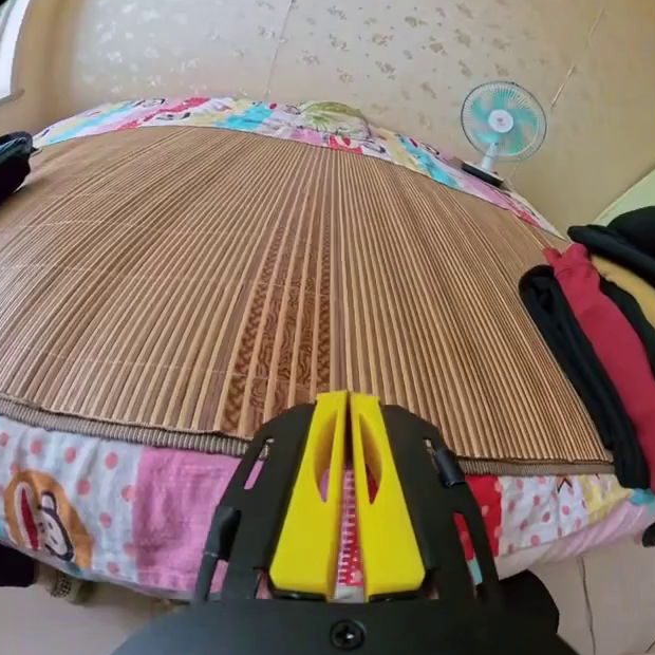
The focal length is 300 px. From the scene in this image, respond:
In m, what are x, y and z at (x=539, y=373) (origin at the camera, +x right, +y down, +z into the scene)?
(0.230, 0.038, 0.272)

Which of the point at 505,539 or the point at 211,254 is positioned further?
the point at 211,254

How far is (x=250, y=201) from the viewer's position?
0.37 meters

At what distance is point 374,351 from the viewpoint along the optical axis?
22.2 centimetres

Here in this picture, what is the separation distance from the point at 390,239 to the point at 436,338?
179mm

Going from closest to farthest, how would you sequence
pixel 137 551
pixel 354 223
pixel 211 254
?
pixel 137 551
pixel 211 254
pixel 354 223

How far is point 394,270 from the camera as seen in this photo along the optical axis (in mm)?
321

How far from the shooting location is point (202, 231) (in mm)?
297

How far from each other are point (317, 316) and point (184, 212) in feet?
0.73

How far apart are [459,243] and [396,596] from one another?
49.5 centimetres

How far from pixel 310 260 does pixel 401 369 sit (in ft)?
0.47

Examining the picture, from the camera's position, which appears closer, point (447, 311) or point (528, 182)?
point (447, 311)

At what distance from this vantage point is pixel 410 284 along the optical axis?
0.31m

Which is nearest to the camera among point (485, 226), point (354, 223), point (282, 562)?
point (282, 562)

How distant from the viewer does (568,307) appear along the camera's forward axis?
31.3 centimetres

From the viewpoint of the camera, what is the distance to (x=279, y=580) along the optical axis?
0.154 feet

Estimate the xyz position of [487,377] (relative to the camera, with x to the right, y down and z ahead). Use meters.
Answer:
(0.142, 0.039, 0.238)

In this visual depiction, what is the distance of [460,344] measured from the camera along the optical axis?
10.18 inches

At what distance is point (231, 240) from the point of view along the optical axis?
293mm

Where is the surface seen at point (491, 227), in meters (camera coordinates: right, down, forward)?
(0.361, -0.243, 0.606)

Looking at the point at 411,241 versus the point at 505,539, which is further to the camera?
the point at 411,241

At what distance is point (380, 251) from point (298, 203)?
138 mm

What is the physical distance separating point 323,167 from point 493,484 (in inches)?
23.58
